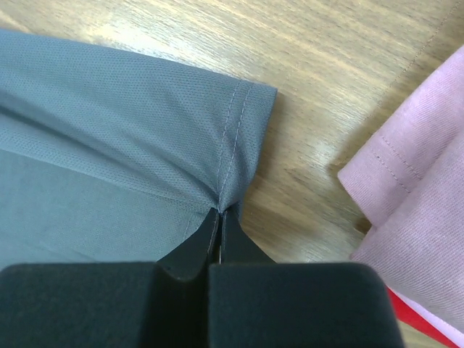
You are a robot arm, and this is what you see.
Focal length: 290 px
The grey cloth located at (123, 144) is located 0.07 m from the end effector's fingertips.
